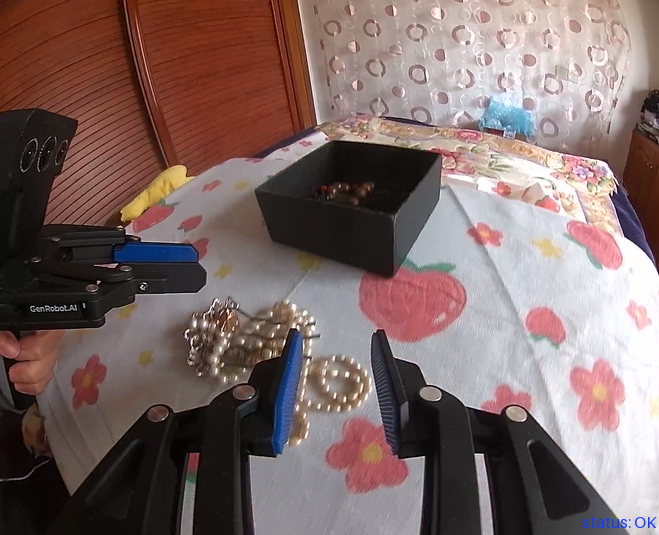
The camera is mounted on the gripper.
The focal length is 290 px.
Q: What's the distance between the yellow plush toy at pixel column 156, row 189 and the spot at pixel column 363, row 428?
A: around 66.8 centimeters
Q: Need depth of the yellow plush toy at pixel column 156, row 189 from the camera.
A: around 57.4 centimeters
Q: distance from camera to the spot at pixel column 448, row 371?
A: around 15.2 centimeters
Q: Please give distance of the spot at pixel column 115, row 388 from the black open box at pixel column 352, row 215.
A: around 23.0 centimeters
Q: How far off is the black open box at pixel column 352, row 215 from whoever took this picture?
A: around 19.2 centimeters
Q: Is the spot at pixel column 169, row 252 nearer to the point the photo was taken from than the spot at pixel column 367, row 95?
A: yes
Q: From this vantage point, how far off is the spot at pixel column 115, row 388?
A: around 16.6 centimeters
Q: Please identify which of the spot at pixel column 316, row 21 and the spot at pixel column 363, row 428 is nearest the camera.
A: the spot at pixel column 363, row 428
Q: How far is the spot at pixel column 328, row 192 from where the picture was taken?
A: around 27.7 centimeters
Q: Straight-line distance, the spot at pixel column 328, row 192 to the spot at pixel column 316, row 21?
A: around 223.3 centimeters
